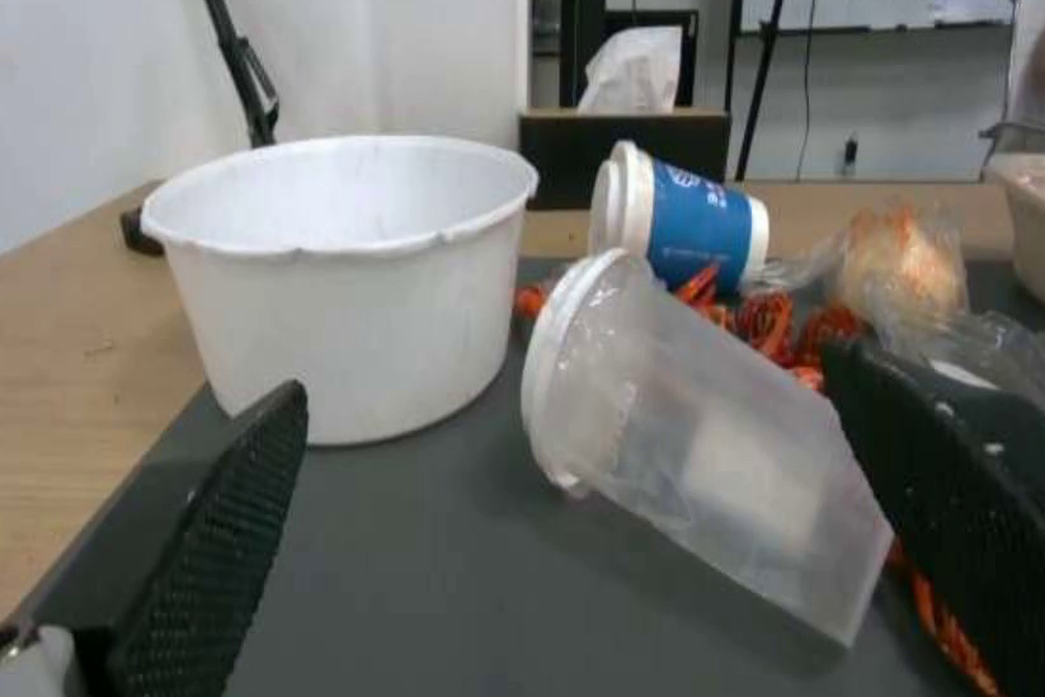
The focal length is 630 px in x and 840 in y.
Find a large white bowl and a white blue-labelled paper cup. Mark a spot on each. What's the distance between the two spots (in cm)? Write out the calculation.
Large white bowl: pixel (344, 265), depth ≈ 28.3 cm
White blue-labelled paper cup: pixel (662, 212), depth ≈ 44.3 cm
Gap across the image ≈ 18.6 cm
Depth gap = 44.3 - 28.3 = 16.0 cm
Distance = √(gap across the image² + depth gap²) = √(18.6² + 16.0²) = 24.5 cm
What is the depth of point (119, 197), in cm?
73.8
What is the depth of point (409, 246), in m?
0.29
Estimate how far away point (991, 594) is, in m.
0.08
